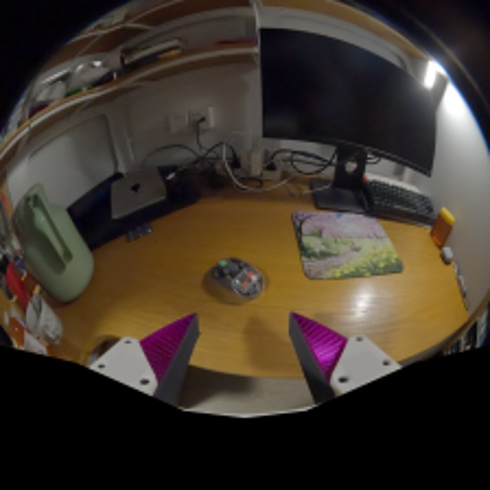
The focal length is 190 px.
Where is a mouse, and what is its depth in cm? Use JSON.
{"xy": [235, 274], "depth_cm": 31.9}
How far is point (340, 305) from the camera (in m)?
0.295
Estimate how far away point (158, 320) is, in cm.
28.5
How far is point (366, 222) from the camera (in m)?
0.455
